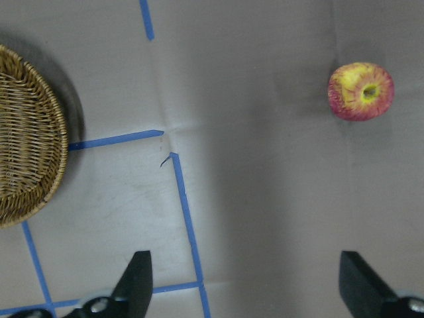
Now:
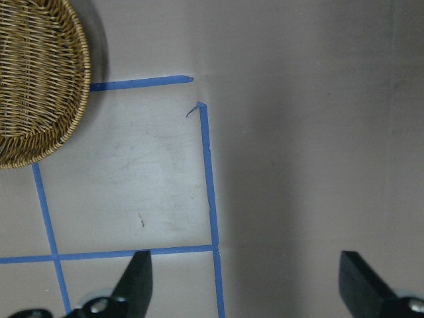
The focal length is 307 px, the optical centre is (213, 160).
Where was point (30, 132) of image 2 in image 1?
[16, 192]
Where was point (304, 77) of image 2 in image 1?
[265, 123]
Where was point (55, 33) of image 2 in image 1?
[33, 102]
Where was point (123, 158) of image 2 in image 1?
[105, 208]
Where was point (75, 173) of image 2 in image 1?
[61, 225]
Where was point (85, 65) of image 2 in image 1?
[62, 132]
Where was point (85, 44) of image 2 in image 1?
[60, 113]
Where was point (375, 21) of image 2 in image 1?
[324, 68]
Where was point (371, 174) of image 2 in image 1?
[336, 204]
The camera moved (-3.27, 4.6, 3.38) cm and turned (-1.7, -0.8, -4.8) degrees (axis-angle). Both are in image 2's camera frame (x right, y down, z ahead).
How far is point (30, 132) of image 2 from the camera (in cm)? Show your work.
Same point in image 1: (16, 192)
Lens distortion: small
Corrected for the turn = (16, 192) rotated by (1.7, 0.8, 4.8) degrees = (21, 166)
Parallax in y = 166 - 132 = 34 px
Pixels from centre = 166 - 160 = 6 px
Depth = (focal length * move down - pixels from centre * move ahead) / parallax = (307 * 4.6 - 6 * 3.38) / 34 = (1412.2 - 20.28) / 34 = 1391.92 / 34 = 40.9 cm
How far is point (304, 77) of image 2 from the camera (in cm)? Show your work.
Same point in image 1: (265, 123)
Lens distortion: small
Corrected for the turn = (265, 123) rotated by (1.7, 0.8, 4.8) degrees = (273, 118)
Parallax in y = 118 - 77 = 41 px
Pixels from centre = 118 - 160 = -42 px
Depth = (focal length * move down - pixels from centre * move ahead) / parallax = (307 * 4.6 - (-42) * 3.38) / 41 = (1412.2 - (-141.96)) / 41 = 1554.16 / 41 = 37.9 cm
